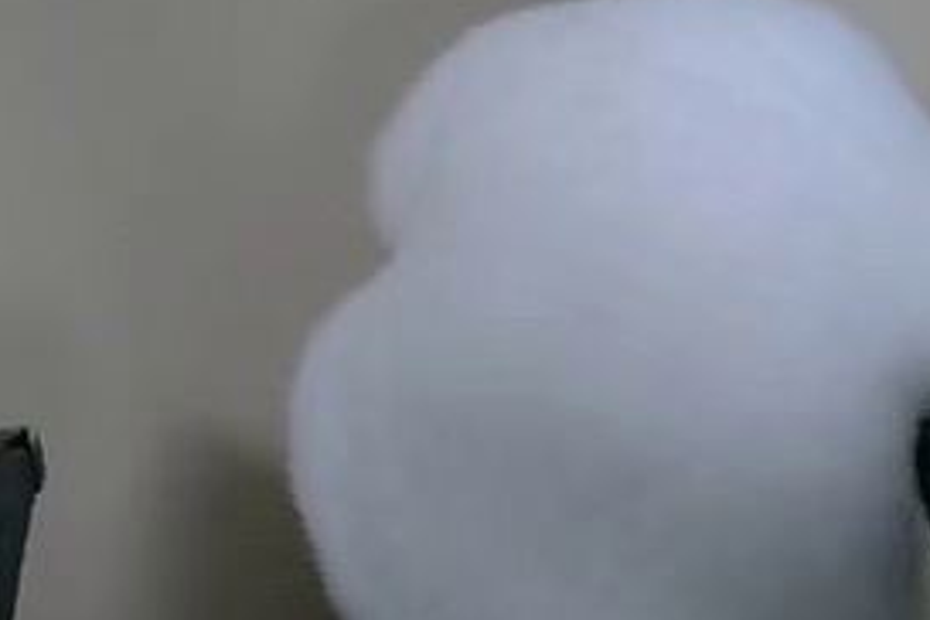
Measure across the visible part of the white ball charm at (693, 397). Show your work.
Real span ≈ 4.1 cm
Opposite edges: (381, 270), (914, 487)
Apparent span = sqrt((914 - 381)^2 + (487 - 270)^2) = 575 px
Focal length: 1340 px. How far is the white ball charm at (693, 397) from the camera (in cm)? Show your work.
Distance from the camera = focal length * real span / apparent span = 1340 * 4.1 / 575 = 9.6 cm
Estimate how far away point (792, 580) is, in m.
0.089
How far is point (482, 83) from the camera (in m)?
0.104
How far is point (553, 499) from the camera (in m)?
0.089
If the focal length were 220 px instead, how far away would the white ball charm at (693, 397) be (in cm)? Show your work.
Distance from the camera = focal length * real span / apparent span = 220 * 4.1 / 575 = 1.6 cm
